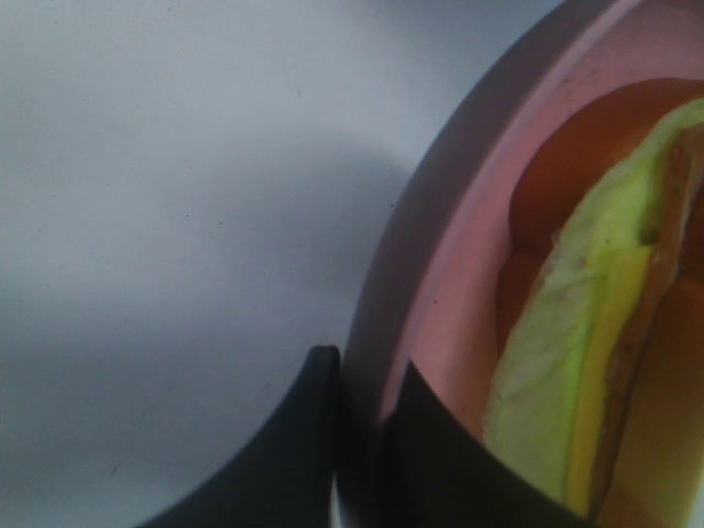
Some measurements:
nearer to lens (point 518,394 / point 308,451)	point 308,451
the sandwich filling at 594,330 / point 659,339 distance (inches)	0.5
